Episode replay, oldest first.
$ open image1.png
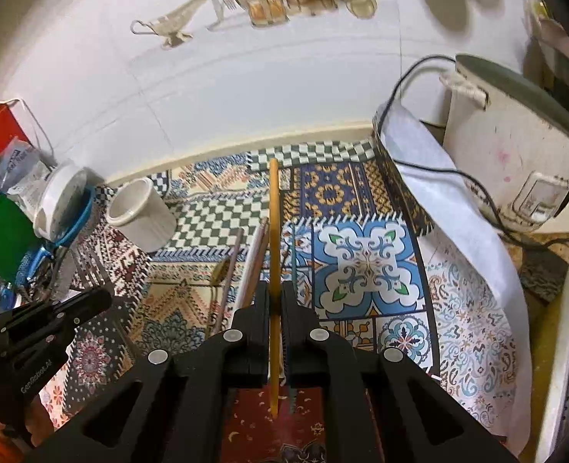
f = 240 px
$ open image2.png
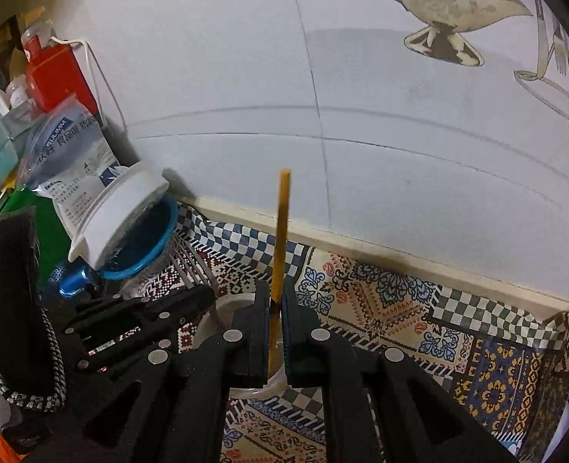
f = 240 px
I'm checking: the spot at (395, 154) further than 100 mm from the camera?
Yes
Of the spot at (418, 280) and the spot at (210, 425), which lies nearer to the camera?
spot at (210, 425)
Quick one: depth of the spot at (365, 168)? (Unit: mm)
199
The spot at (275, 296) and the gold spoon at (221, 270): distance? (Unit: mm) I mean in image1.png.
210
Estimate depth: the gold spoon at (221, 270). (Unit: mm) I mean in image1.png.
305
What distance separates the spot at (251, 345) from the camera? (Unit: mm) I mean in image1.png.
73
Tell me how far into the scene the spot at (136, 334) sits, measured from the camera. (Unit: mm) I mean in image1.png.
262
